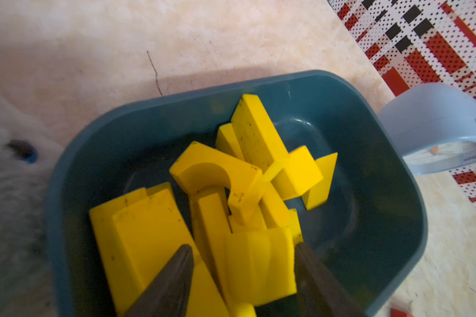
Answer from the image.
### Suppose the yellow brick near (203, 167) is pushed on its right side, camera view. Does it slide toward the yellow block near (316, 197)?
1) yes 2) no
2) no

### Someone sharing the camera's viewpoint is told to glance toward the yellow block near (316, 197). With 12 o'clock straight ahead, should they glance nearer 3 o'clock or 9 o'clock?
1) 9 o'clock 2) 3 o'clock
2) 3 o'clock

